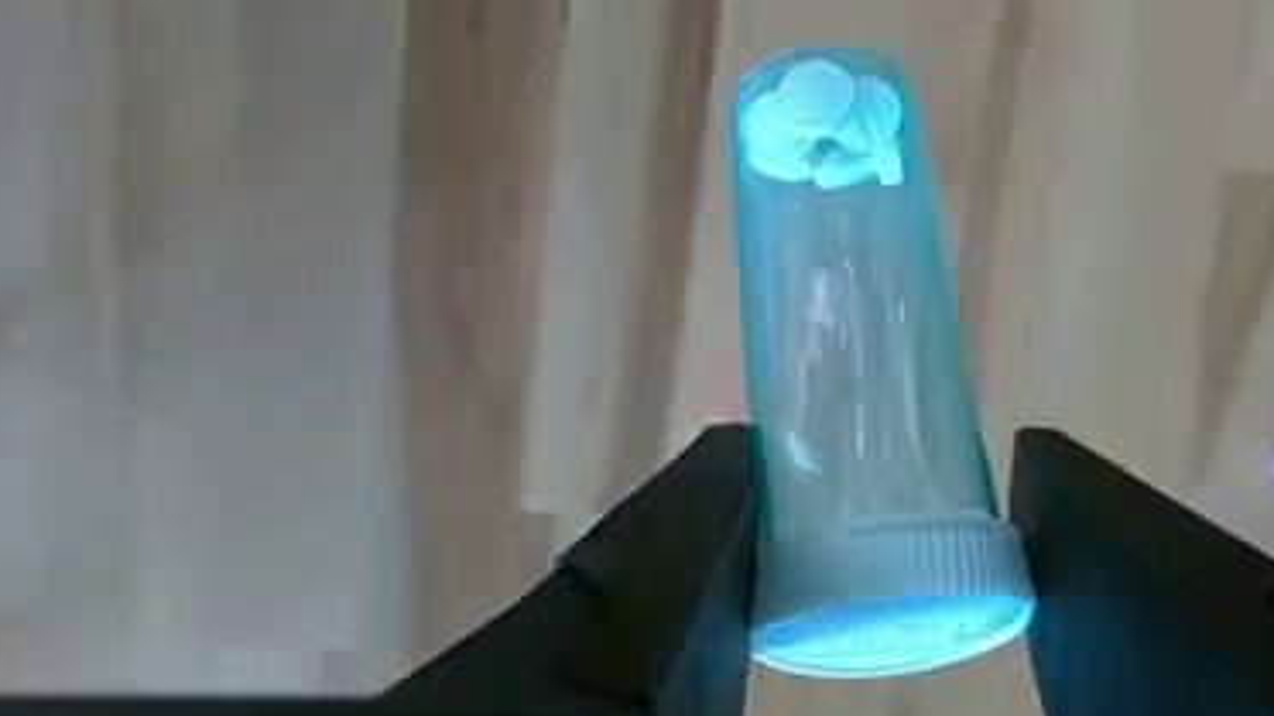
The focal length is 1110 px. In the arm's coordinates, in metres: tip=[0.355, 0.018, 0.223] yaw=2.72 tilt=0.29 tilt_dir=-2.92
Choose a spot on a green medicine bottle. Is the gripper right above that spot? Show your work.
Green medicine bottle: at (857, 426)
Spot straight below the gripper: (904, 483)
Gap right in the picture ~ -0.007 m
Gap up in the picture ~ 0.008 m
Picture right, in the arm's axes = (cos(yaw), sin(yaw)) = (cos(2.72), sin(2.72)) = (-0.912, 0.409)
Picture up, in the arm's axes = (-sin(yaw), cos(yaw)) = (-0.409, -0.912)
Move = gap right * picture right + gap up * picture up = -0.007 * (-0.912, 0.409) + 0.008 * (-0.409, -0.912) = (0.003, -0.010) m
Goal = tip + move = (0.355, 0.018) + (0.003, -0.010) = (0.358, 0.008) m
Distance to move = sqrt(0.003**2 + (-0.010)**2) = 0.010 m
Lined up (within 0.02 m)? 0.010 < 0.02, so yes
